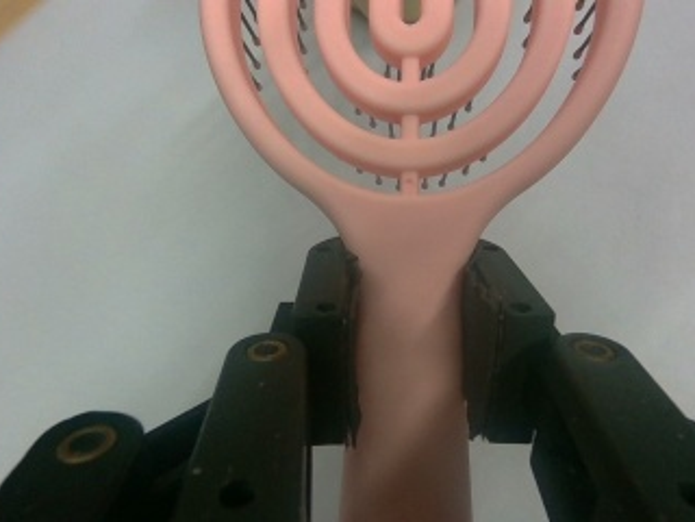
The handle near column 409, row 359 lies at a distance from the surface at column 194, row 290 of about 12.6 cm.
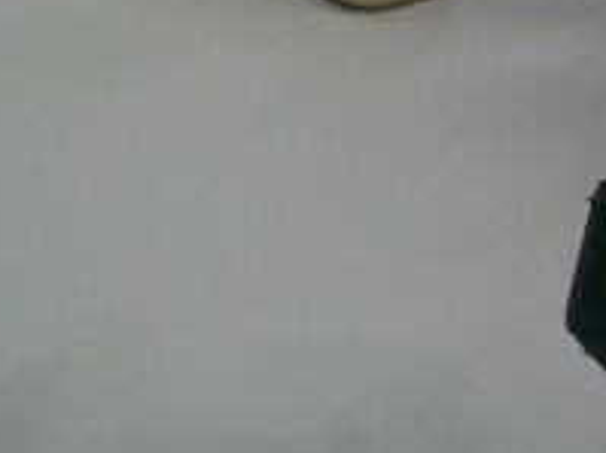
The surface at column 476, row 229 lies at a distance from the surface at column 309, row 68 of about 11.4 cm.
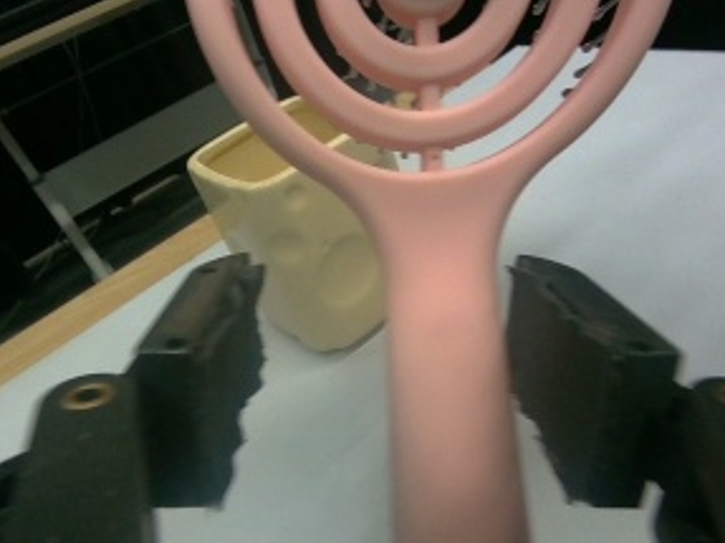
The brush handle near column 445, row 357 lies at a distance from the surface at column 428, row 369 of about 0.4 cm.
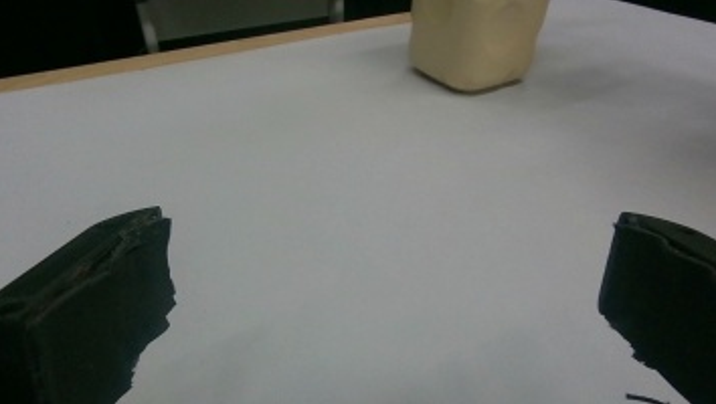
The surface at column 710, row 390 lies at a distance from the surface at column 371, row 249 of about 15.0 cm.
